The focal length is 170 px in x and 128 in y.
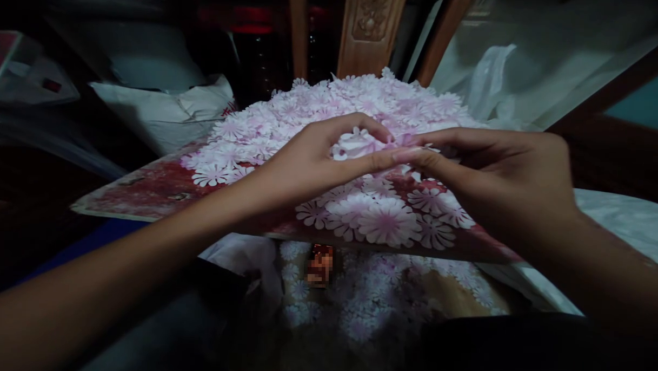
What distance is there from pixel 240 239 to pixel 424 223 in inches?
23.94

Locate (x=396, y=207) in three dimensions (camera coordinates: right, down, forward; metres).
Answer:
(0.080, 0.034, 0.202)

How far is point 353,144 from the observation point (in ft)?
0.439

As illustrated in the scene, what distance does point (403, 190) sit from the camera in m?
0.271

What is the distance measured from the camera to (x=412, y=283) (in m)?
0.561

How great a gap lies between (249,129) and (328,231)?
11.87 inches

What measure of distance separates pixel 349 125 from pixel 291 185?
0.080 m

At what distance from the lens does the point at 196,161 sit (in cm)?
28.9

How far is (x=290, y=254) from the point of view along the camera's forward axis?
1.975ft

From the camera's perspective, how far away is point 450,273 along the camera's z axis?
0.592 metres

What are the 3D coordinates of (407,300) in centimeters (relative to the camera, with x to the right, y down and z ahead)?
(23.4, 45.3, 51.7)

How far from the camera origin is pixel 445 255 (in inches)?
7.60

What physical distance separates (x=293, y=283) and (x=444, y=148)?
0.631 meters

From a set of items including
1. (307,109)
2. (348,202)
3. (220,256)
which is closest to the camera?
(348,202)

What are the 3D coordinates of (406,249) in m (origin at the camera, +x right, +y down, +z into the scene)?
(0.087, 0.094, 0.192)

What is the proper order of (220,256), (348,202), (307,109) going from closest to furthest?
(348,202) → (307,109) → (220,256)

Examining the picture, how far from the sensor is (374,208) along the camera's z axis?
196mm

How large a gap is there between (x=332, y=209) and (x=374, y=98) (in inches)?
13.84

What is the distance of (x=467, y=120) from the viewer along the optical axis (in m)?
0.408

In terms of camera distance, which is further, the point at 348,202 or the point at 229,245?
the point at 229,245

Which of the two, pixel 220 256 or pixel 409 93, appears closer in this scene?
pixel 409 93

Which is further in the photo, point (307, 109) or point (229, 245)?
point (229, 245)

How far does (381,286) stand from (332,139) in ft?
2.091
